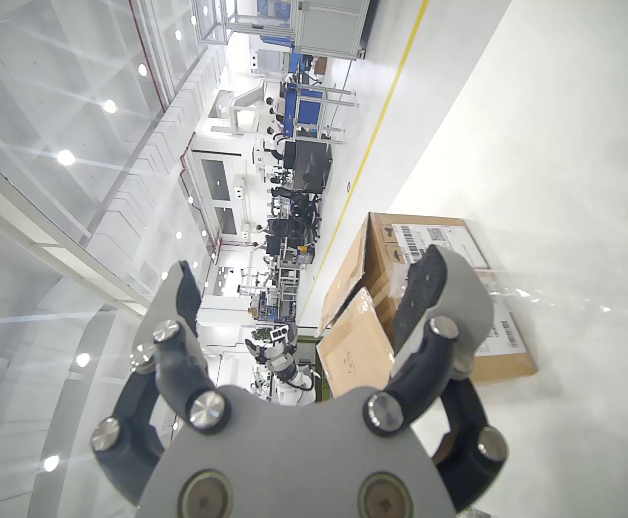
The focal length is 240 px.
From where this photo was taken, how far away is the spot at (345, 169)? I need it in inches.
~138.7 in

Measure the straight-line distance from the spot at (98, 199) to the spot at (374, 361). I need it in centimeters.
~495.1 cm

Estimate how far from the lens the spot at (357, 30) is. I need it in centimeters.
~271.0 cm

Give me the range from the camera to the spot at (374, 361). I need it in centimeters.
~29.6 cm

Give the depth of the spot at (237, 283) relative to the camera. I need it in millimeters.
~6541 mm

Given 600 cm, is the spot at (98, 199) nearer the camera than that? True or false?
true

